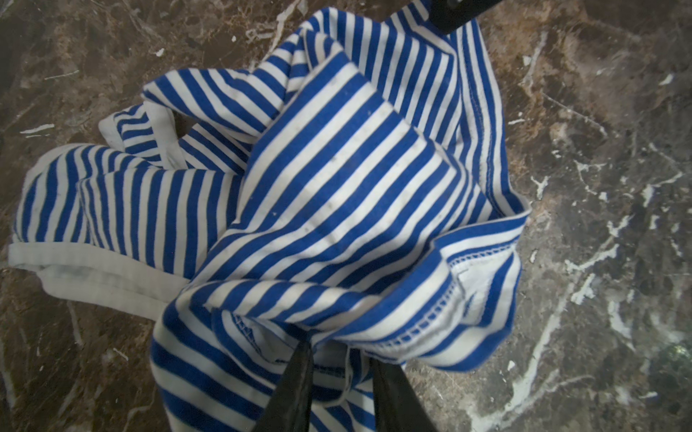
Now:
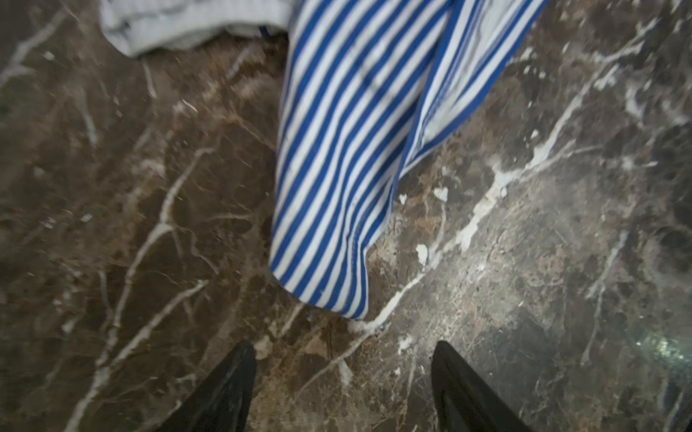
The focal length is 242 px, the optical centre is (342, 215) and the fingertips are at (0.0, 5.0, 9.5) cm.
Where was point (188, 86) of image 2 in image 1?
[118, 329]
